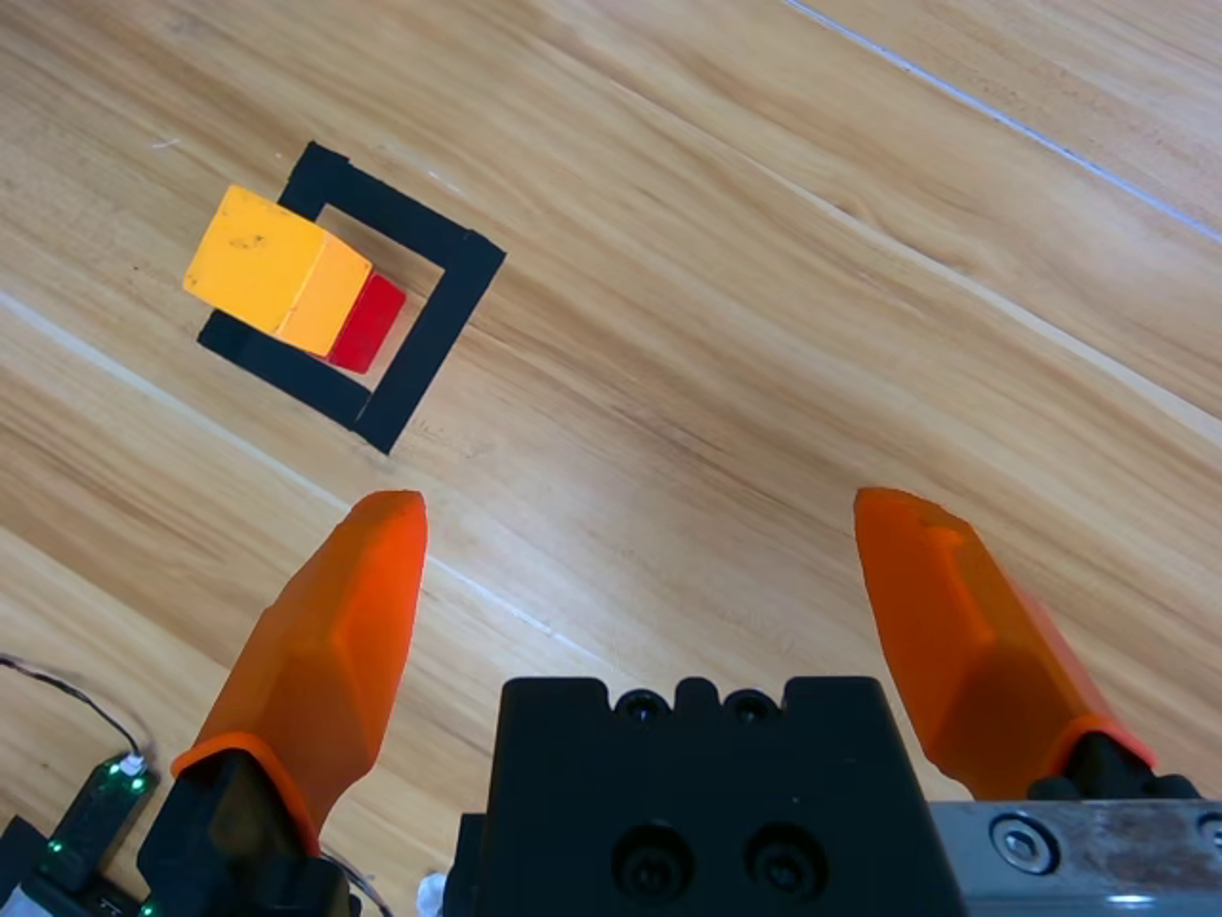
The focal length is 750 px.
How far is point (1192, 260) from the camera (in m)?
0.31
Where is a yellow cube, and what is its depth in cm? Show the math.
Location: (270, 266)
Endpoints: (251, 326), (304, 220)
Apparent size = sqrt((304 - 251)^2 + (326 - 220)^2) = 119 px
Physical size: about 3.9 cm
Depth = focal length * physical size / apparent size = 750 * 3.9 / 119 = 24.6 cm
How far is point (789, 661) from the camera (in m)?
0.32
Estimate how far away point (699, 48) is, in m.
0.32
